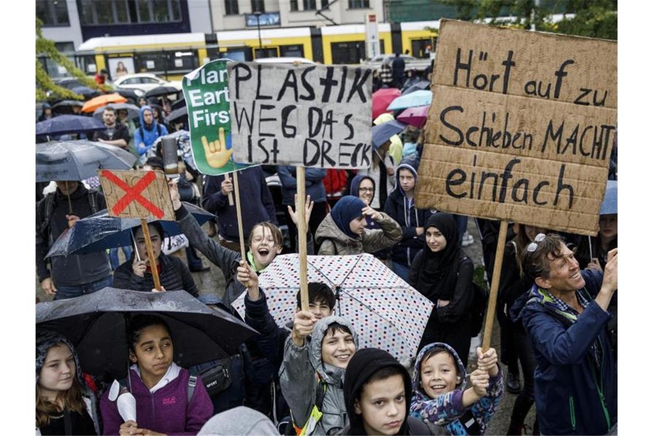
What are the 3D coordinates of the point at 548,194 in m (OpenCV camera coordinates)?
(0.88, -0.09, 2.80)

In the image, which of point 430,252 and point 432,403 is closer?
point 432,403

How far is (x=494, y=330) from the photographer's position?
594 cm

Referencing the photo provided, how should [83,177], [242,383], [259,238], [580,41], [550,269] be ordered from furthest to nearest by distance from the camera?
[83,177] > [259,238] > [242,383] > [550,269] > [580,41]

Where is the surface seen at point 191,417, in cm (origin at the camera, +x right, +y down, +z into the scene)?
(-60, 88, 312)

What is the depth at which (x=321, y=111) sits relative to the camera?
300 cm

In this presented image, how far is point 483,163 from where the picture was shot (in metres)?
2.81

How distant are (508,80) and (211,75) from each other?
216cm

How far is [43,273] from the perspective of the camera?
19.0 ft

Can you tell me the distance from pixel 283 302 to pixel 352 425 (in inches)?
59.5

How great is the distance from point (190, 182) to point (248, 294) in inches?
180

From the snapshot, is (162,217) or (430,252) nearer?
(162,217)

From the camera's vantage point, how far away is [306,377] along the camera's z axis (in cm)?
299

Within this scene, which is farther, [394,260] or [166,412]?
[394,260]

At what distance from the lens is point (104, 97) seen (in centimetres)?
1706

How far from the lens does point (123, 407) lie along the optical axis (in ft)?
9.98

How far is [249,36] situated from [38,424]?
31.1m

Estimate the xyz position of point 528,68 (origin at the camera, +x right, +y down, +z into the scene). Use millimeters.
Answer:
(786, -584, 2773)

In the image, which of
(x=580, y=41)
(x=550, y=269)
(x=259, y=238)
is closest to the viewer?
(x=580, y=41)

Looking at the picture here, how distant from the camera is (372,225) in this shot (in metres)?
5.66

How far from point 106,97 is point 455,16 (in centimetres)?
844

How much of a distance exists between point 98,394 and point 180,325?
0.49 metres

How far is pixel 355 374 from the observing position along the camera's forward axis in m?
2.54
